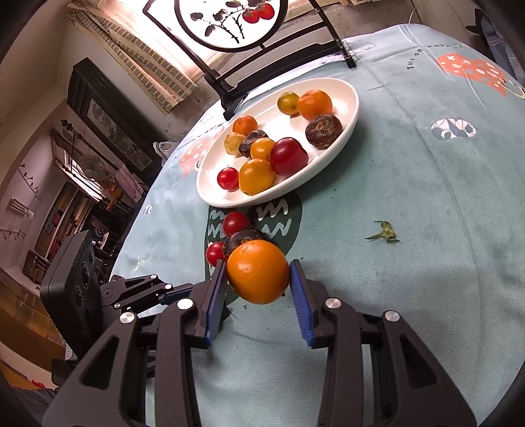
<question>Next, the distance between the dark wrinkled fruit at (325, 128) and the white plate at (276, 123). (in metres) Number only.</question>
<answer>0.138</answer>
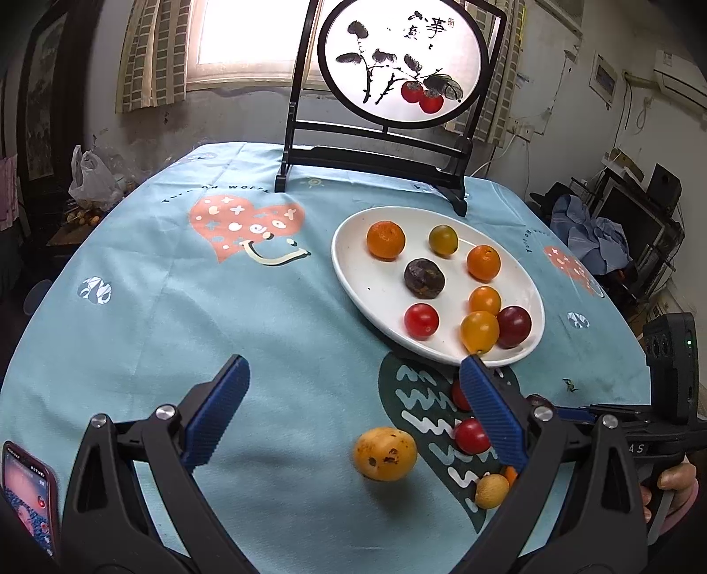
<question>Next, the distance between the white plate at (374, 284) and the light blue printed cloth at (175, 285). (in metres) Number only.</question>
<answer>0.201</answer>
